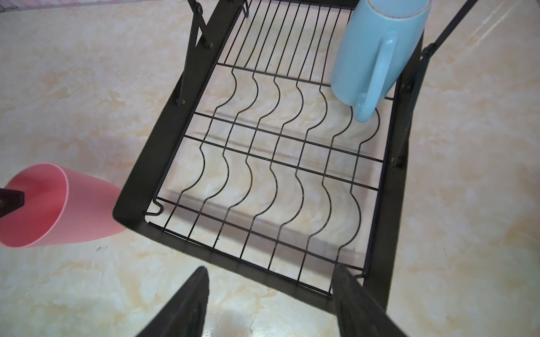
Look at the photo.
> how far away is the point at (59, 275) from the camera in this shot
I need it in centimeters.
26.3 centimeters
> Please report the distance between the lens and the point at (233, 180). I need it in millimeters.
258 millimeters
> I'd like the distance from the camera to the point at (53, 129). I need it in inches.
13.2 inches
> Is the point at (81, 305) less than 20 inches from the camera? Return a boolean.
true
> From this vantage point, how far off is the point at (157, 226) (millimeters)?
244 millimeters
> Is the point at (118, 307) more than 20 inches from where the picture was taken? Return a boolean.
false
